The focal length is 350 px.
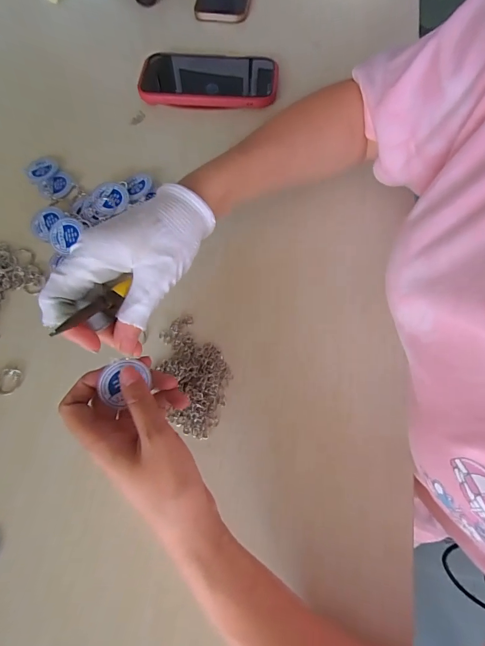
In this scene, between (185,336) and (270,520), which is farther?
(185,336)

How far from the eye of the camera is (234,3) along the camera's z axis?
59.3 centimetres

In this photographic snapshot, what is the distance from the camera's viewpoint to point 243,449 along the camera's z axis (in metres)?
0.308

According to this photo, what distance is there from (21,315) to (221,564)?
0.970ft

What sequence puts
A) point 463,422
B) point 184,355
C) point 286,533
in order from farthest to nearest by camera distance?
point 184,355 > point 286,533 > point 463,422

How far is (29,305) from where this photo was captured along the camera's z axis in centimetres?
35.8

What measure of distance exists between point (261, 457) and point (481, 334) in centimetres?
19.7

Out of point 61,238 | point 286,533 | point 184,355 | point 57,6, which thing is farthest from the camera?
point 57,6

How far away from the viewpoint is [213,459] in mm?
297

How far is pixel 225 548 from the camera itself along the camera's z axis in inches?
8.36

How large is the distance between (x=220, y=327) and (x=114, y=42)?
1.533 ft

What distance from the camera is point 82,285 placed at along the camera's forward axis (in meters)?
0.223

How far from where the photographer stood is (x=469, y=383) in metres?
0.206

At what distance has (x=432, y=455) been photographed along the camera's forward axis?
221 millimetres

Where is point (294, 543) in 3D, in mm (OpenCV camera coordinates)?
(41, 173, 278)

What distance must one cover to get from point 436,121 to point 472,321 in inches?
6.31

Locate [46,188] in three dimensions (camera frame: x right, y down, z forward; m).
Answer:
(-0.221, -0.151, 0.400)

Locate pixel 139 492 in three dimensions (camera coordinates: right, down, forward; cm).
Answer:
(-6.1, 10.0, 21.0)

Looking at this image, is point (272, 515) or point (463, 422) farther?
point (272, 515)

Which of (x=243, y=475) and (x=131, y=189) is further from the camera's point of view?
(x=131, y=189)

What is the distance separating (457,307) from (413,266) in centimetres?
4.7

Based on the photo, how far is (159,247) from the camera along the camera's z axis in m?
0.233

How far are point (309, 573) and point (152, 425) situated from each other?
0.549 feet
